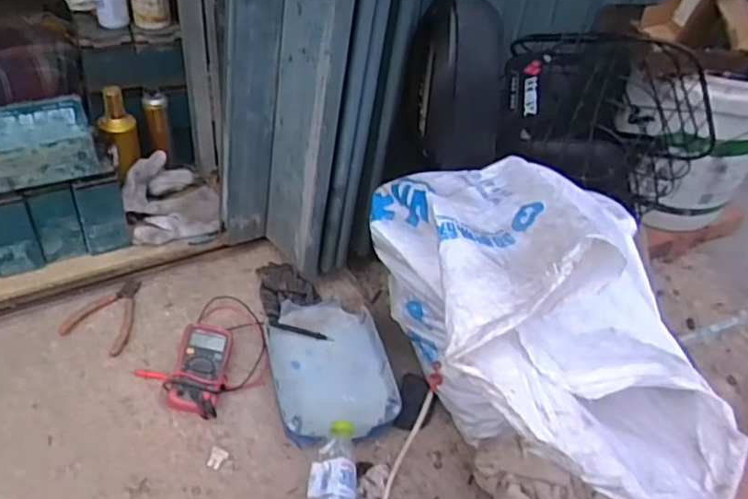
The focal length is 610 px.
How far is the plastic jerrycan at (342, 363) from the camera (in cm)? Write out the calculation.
Opposite edges: (321, 301), (321, 443)
True size ≈ 22.5 cm
Size in the image = 443 - 301 = 142 px
Depth = focal length × true size / size in the image = 610 × 22.5 / 142 = 96.7 cm
